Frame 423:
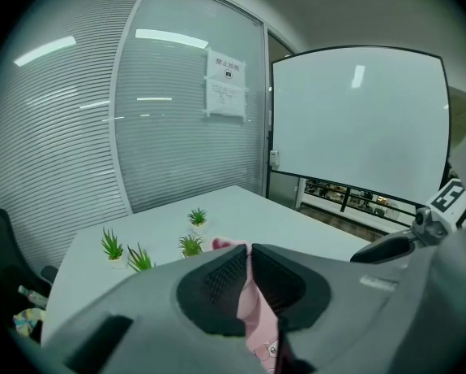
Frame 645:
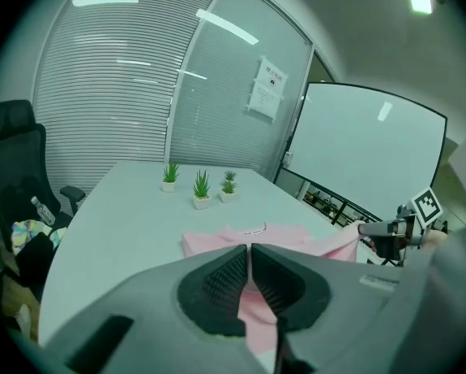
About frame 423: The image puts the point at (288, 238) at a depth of 37.3 cm.
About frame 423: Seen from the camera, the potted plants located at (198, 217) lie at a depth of 41.8 cm.
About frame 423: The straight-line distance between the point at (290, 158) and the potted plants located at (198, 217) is 73.8 cm.
